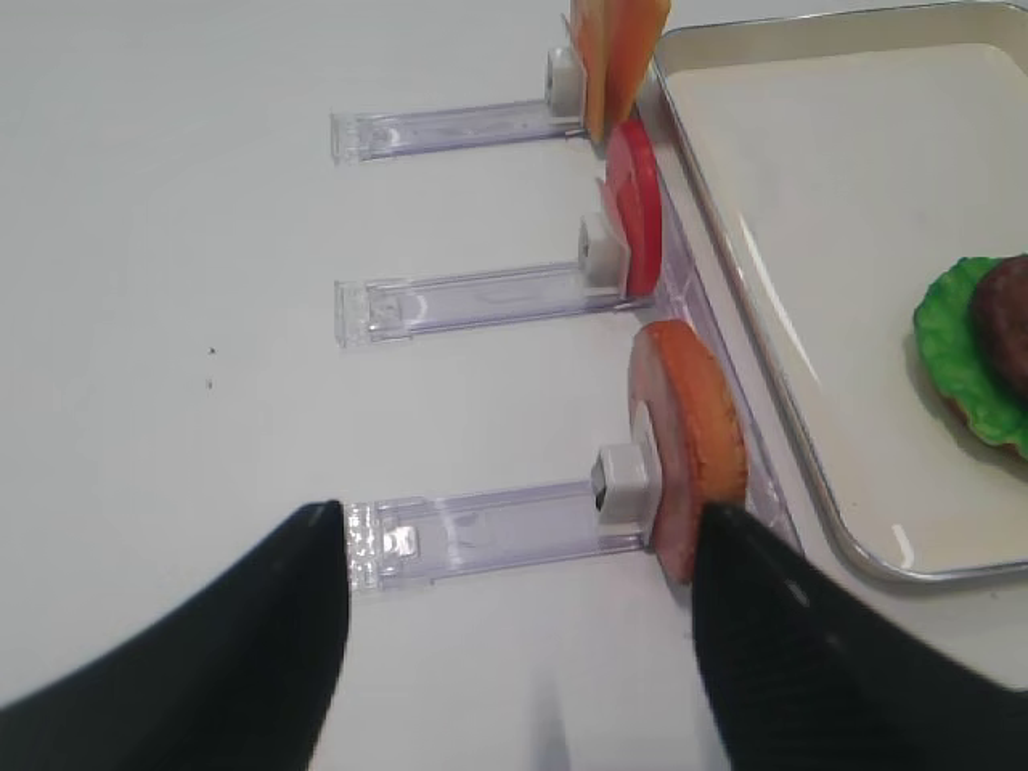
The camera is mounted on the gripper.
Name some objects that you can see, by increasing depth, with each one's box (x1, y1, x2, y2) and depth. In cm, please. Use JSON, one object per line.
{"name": "toy burger bun", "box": [630, 320, 749, 583], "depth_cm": 24.8}
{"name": "clear plastic rail", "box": [345, 480, 642, 591], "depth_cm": 33.0}
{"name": "green toy lettuce", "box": [914, 257, 1028, 459], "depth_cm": 35.8}
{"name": "toy burger bun", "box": [914, 255, 1028, 459], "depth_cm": 36.1}
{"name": "clear plastic rail", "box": [655, 178, 800, 551], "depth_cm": 40.2}
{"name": "clear plastic rail", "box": [336, 262, 651, 349], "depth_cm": 40.3}
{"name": "orange toy cheese slice", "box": [606, 0, 670, 127], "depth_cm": 41.4}
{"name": "orange toy cheese slice", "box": [570, 0, 609, 143], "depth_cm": 43.7}
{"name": "metal tray", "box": [655, 3, 1028, 583], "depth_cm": 45.9}
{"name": "clear plastic rail", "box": [329, 47, 586, 165], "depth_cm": 48.4}

